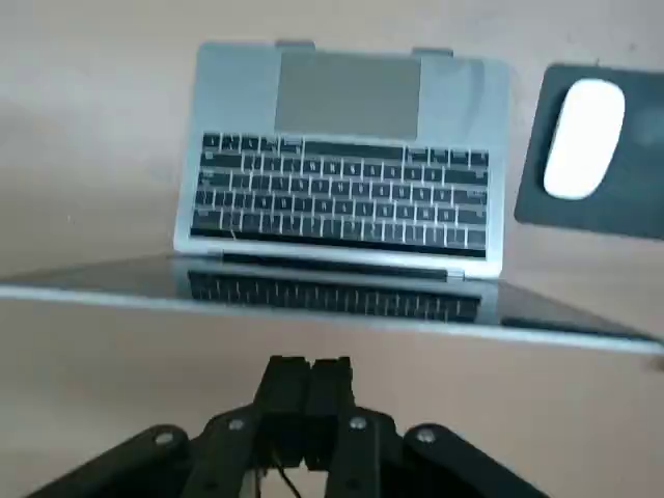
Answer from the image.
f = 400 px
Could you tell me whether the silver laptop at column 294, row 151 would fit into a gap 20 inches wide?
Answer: Yes.
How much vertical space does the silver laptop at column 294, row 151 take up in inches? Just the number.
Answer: 3.5
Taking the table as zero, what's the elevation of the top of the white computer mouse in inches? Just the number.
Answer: 1.0
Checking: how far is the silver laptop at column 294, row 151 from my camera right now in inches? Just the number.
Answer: 15.0
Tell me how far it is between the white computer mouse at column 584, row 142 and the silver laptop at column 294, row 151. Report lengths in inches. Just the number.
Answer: 11.2
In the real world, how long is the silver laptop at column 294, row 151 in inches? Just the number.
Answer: 11.9
